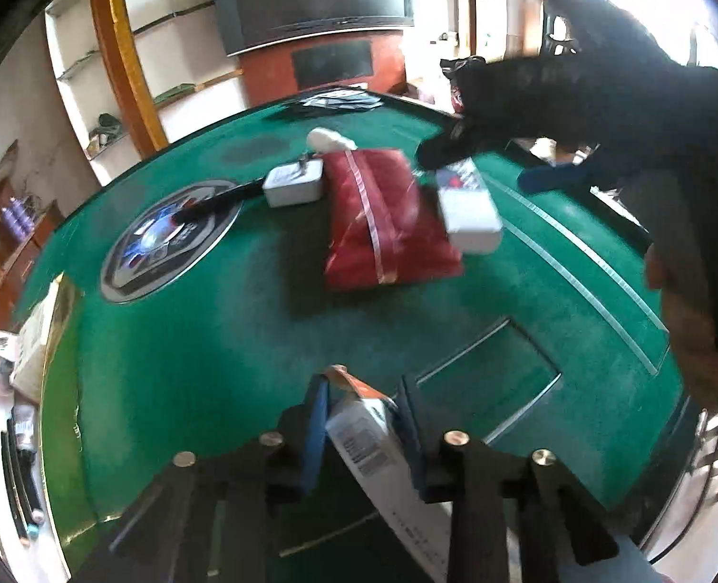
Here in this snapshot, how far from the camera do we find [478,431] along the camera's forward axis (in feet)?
0.39

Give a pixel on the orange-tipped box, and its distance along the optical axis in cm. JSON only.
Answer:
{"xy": [366, 429], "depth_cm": 9.9}

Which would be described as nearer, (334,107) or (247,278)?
(247,278)

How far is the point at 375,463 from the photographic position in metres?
0.09

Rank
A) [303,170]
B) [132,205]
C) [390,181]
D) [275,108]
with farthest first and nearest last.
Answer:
1. [275,108]
2. [132,205]
3. [303,170]
4. [390,181]

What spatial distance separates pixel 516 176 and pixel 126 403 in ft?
1.26

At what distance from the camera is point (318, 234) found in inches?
8.48

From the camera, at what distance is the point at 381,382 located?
0.456 feet

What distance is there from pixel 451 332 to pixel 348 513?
10.7cm

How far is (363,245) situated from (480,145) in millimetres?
91

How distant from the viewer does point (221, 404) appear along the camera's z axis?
0.14 meters

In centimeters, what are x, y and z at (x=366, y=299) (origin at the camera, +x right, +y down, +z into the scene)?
(0.4, 0.5, 17.2)

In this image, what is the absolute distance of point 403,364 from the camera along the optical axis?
144 millimetres

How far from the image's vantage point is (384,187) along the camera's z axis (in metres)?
0.20

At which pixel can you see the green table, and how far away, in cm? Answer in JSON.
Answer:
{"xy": [199, 358], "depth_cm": 15.7}

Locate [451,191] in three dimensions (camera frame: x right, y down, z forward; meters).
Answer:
(0.060, -0.066, 0.178)

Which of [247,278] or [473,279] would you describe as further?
[247,278]

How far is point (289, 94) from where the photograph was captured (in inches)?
53.49

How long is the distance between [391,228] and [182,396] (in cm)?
16.3
